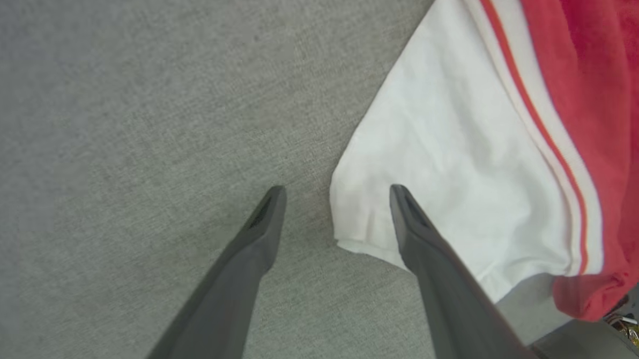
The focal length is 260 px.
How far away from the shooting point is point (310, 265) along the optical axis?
135 mm

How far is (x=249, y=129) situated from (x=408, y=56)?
0.08 meters

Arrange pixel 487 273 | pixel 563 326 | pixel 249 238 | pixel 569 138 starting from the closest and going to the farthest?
pixel 249 238, pixel 569 138, pixel 487 273, pixel 563 326

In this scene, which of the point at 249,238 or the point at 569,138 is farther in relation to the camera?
the point at 569,138

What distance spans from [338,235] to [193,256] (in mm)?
72

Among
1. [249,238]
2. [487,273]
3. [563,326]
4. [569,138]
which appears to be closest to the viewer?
[249,238]

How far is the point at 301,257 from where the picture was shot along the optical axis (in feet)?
0.44

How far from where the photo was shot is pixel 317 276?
0.14 m

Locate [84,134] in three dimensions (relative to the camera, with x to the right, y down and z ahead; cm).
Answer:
(-10.5, -2.0, 11.6)

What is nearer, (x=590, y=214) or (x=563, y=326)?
(x=590, y=214)

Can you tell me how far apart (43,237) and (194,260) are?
75 millimetres

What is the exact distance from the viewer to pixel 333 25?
0.367 feet

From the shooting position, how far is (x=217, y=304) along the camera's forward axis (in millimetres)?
62

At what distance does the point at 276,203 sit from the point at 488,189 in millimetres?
105

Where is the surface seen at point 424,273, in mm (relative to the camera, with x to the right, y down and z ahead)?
(30, 27, 73)

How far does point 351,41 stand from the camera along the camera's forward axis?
0.11 meters

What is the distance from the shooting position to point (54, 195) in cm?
12.1

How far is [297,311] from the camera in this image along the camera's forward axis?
142mm

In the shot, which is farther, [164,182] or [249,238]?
[164,182]

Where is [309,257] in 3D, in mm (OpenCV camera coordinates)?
(-5, 40, 134)

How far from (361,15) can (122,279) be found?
17.0cm

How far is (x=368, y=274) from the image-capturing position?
0.14 m

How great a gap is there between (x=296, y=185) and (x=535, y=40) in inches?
4.87
